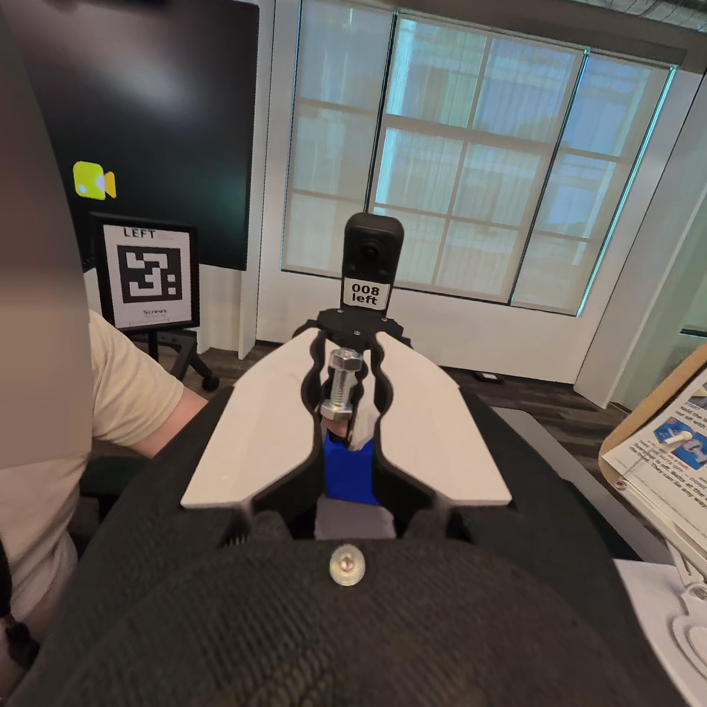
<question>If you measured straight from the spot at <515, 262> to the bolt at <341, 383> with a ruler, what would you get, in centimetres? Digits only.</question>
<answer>330.5</answer>
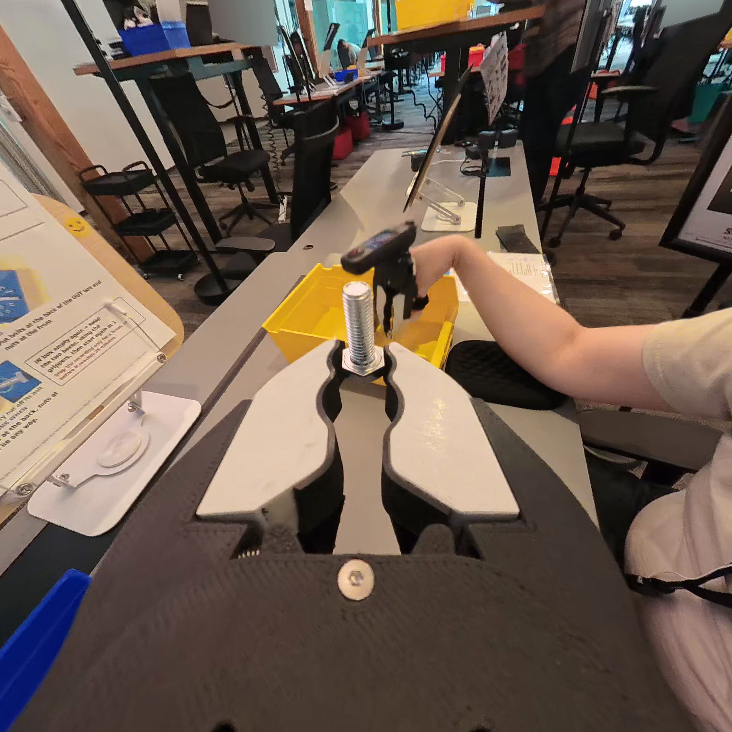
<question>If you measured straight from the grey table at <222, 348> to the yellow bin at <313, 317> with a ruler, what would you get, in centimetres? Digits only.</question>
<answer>20.4</answer>
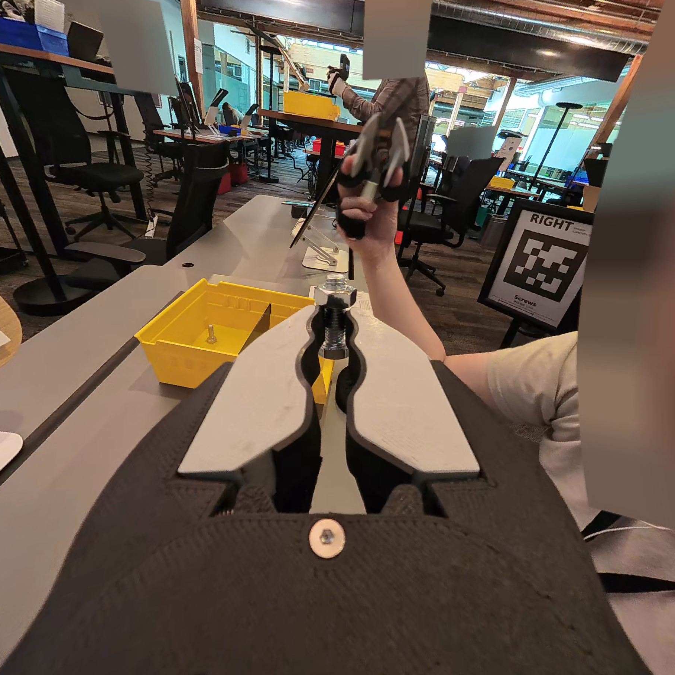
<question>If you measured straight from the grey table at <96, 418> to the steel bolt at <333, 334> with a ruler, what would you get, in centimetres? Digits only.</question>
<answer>47.2</answer>
